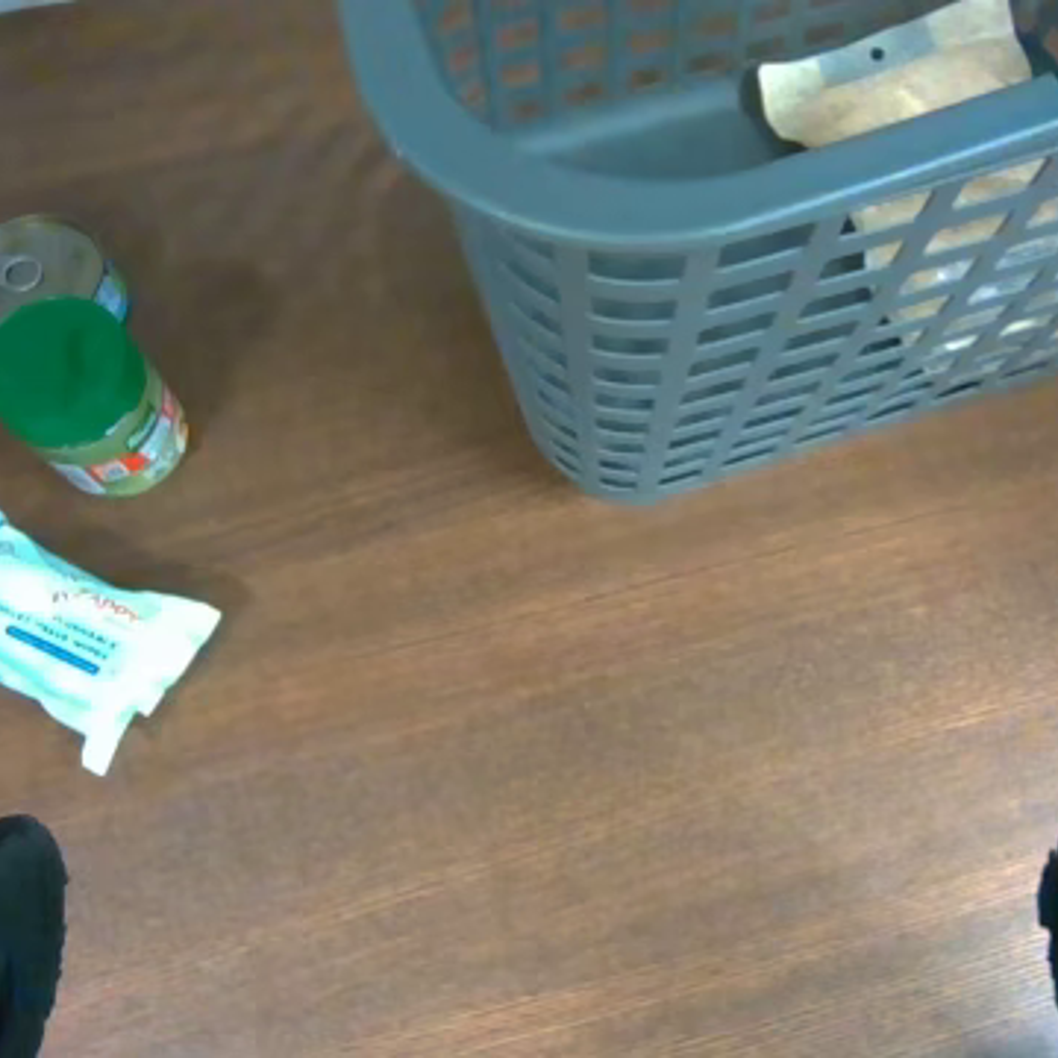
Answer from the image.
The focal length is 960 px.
Does the container at (72, 386) span more than 5 inches in width? True or false?
Answer:
False.
what sideways direction should the can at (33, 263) move in to be centred in the image horizontally?
Answer:
right
To sit in the horizontal centre of the image, should the container at (72, 386) move right or left?
Answer:
right
